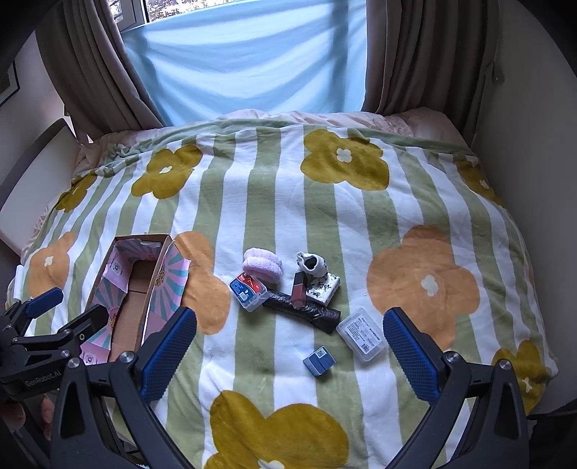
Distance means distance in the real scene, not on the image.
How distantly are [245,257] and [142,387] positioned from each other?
360 mm

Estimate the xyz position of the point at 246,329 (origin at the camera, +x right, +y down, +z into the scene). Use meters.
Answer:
(-0.079, 0.156, 0.384)

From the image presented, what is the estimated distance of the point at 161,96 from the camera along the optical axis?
31.21 inches

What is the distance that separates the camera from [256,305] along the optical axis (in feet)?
1.27

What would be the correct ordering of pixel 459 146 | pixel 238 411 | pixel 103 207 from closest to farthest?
pixel 238 411
pixel 103 207
pixel 459 146

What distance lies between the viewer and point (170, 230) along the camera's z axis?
508 mm

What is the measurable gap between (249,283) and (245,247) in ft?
0.35

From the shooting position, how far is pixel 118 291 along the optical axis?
0.39 metres

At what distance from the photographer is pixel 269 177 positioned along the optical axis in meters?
0.54

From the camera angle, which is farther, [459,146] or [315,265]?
[459,146]

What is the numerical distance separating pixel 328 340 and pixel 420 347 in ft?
1.05

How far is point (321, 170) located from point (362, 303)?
349 millimetres

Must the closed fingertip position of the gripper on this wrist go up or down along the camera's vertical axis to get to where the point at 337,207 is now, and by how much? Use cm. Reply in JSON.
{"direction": "up", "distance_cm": 12.2}

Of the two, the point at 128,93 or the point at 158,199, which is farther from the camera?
the point at 128,93

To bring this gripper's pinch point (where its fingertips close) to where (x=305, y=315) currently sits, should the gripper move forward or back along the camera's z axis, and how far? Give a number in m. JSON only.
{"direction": "forward", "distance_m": 0.252}

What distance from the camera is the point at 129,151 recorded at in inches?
28.71

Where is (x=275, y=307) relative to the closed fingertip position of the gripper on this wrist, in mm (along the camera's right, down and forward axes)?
(-25, 79, 269)

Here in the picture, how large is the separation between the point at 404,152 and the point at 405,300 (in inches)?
17.68

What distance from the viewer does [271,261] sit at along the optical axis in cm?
41.9

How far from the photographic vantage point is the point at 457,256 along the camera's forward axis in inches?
16.00

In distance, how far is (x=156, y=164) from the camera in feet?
2.13

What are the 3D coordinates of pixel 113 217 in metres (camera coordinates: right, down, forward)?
(-0.549, -0.088, 0.522)

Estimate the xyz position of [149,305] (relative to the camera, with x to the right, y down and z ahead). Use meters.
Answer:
(-0.237, 0.102, 0.312)

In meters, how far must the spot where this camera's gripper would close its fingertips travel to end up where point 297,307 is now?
0.26

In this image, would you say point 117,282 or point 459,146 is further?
point 459,146

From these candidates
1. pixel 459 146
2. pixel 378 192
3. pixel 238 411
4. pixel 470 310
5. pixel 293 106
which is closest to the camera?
pixel 238 411

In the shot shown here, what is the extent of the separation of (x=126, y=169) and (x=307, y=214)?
30.31 inches
